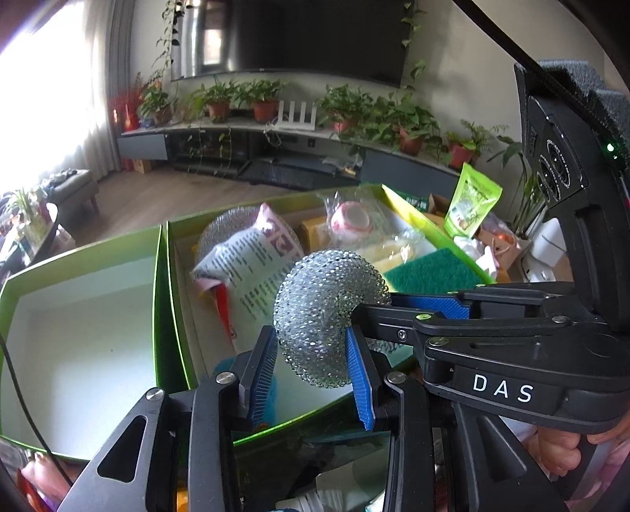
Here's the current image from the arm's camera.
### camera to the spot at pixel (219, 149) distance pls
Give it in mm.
Depth: 1356 mm.

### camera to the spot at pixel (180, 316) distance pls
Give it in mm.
Depth: 148 mm.

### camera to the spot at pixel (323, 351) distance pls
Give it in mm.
Depth: 107 mm.

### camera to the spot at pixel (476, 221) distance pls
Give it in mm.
Depth: 511 mm.

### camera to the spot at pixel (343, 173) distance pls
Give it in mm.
Depth: 1315 mm.

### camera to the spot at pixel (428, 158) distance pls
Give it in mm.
Depth: 1098 mm.

